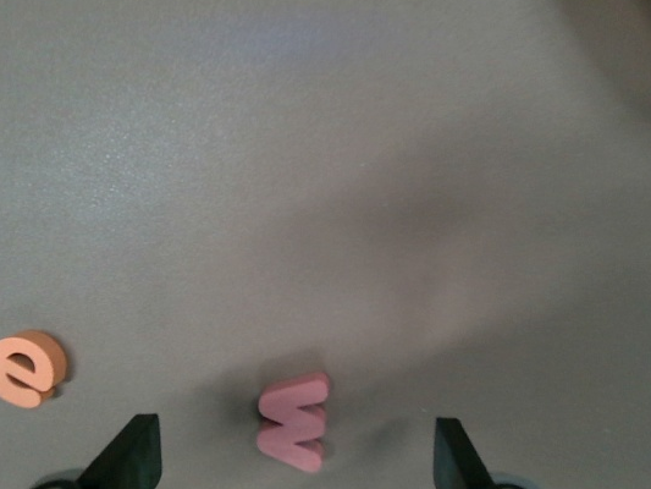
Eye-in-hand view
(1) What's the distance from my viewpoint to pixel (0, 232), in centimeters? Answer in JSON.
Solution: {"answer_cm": 16.8}
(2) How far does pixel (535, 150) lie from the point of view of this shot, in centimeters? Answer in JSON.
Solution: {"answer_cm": 15.4}
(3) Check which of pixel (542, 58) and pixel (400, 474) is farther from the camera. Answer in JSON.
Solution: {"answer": "pixel (400, 474)"}
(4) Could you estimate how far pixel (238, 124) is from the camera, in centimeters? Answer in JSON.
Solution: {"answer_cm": 15.8}
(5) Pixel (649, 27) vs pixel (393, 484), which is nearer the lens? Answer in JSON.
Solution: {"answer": "pixel (649, 27)"}
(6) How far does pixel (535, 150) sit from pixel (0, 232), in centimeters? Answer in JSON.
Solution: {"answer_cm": 18.7}
